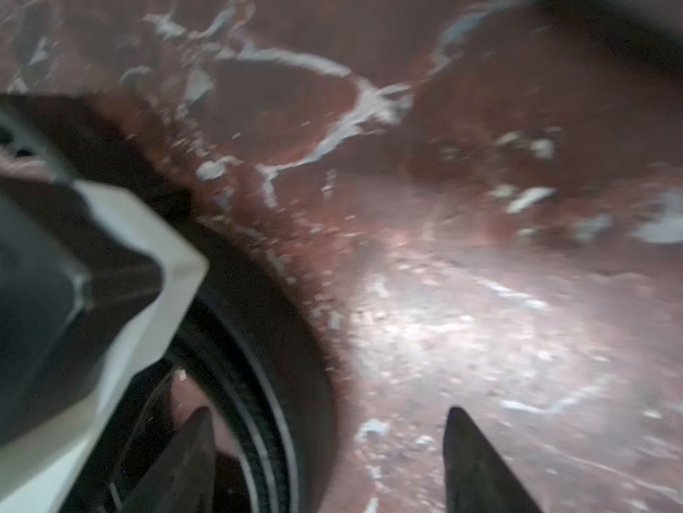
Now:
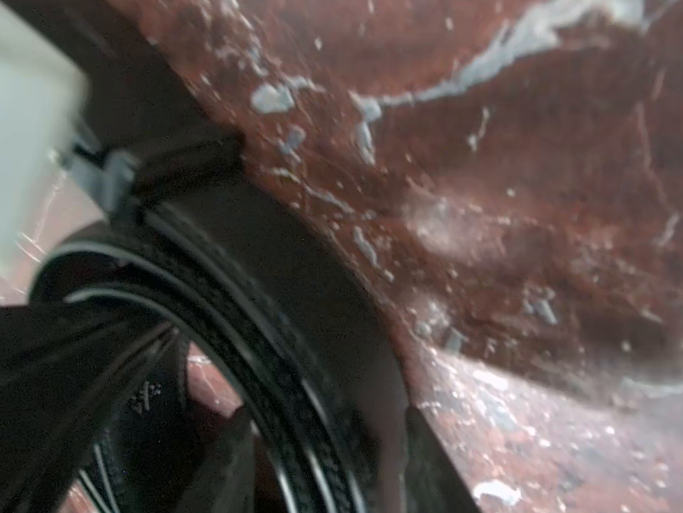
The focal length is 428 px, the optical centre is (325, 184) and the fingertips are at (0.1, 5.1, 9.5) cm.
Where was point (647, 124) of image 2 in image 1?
[406, 174]
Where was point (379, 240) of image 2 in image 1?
[283, 257]
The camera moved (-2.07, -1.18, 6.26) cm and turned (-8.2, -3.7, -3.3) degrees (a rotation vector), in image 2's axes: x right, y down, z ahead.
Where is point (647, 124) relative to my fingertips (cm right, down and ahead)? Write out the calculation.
Same point in image 1: (406, 174)
Lens distortion: small
Without the rotation = (406, 174) rotated by (8.2, 3.7, 3.3) degrees = (439, 117)
Disparity in x = 439 - 647 = -208 px
Pixels from centre = 439 - 325 = 114 px
Depth = (focal length * move right - pixels from centre * move ahead) / disparity = (428 * (-2.07) - 114 * 6.26) / (-208) = (-885.96 - 713.64) / (-208) = -1599.6 / (-208) = 7.7 cm
Right of the camera = (x - centre x) * depth / focal length = (647 - 325) * 7.7 / 428 = 5.8 cm
Down from the camera = (y - centre y) * depth / focal length = (124 - 184) * 7.7 / 428 = -1.1 cm
Offset = (right, down, depth) - fingertips = (5.8, -1.1, 7.7) - (0.1, 5.1, 9.5) = (5.7, -6.2, -1.8) cm
If I closed now, would that point be between the fingertips? no
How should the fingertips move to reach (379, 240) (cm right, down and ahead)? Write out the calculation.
Same point in image 1: (283, 257)
Lens distortion: small
Without the rotation = (283, 257) rotated by (8.2, 3.7, 3.3) degrees = (309, 193)
Disparity in x = 309 - 379 = -70 px
Pixels from centre = 309 - 325 = -16 px
Depth = (focal length * move right - pixels from centre * move ahead) / disparity = (428 * (-2.07) - (-16) * 6.26) / (-70) = (-885.96 - (-100.16)) / (-70) = -785.8 / (-70) = 11.2 cm
Right of the camera = (x - centre x) * depth / focal length = (379 - 325) * 11.2 / 428 = 1.4 cm
Down from the camera = (y - centre y) * depth / focal length = (240 - 184) * 11.2 / 428 = 1.5 cm
Offset = (right, down, depth) - fingertips = (1.4, 1.5, 11.2) - (0.1, 5.1, 9.5) = (1.3, -3.6, 1.7) cm
If I closed now, would that point be between the fingertips? no
